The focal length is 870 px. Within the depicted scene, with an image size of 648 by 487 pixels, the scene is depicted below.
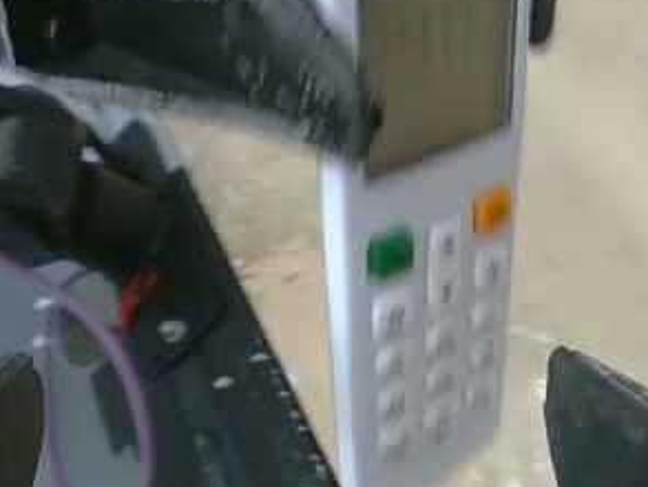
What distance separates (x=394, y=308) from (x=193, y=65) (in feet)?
0.202

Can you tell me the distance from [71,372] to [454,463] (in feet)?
1.377

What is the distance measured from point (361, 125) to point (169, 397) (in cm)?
39.2

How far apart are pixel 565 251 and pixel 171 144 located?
314 mm

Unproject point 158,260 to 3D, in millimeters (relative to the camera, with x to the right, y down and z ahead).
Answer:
(-105, 11, 548)

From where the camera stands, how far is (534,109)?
41.5 cm

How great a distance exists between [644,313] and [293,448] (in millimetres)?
185

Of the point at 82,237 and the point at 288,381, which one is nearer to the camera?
the point at 288,381

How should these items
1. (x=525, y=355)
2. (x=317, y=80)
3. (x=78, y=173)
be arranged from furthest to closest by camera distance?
1. (x=78, y=173)
2. (x=525, y=355)
3. (x=317, y=80)

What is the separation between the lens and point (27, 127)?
0.470 meters

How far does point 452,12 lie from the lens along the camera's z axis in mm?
150

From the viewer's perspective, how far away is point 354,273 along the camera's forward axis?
0.546 ft

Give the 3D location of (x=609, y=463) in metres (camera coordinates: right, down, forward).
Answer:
(0.038, 0.030, 0.117)

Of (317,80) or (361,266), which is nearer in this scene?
(317,80)

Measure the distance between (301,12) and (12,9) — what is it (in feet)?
0.207

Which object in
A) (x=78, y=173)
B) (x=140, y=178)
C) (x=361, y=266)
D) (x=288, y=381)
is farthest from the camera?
(x=140, y=178)

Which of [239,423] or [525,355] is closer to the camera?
[525,355]

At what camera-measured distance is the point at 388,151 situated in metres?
0.157

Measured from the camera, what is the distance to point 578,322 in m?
0.365

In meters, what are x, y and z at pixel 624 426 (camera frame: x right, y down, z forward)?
(0.039, 0.024, 0.113)

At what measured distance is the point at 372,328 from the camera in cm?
17.5

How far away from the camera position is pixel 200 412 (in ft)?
1.596

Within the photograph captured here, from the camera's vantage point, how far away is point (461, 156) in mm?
167
